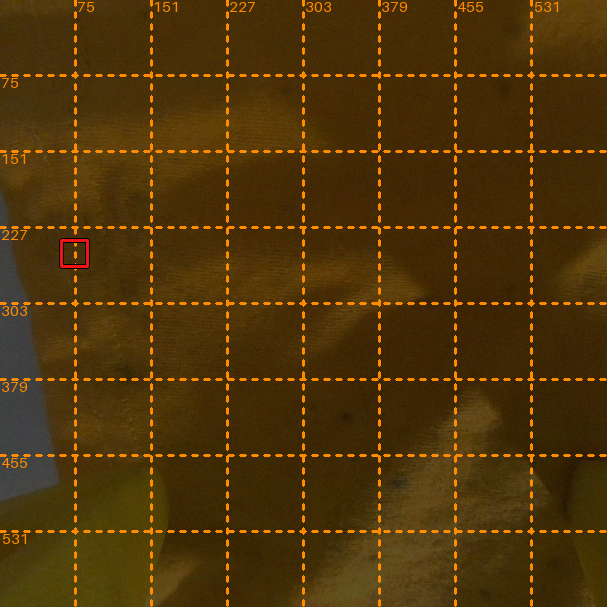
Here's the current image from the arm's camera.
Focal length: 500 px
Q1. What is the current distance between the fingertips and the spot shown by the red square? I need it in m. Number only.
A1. 0.072

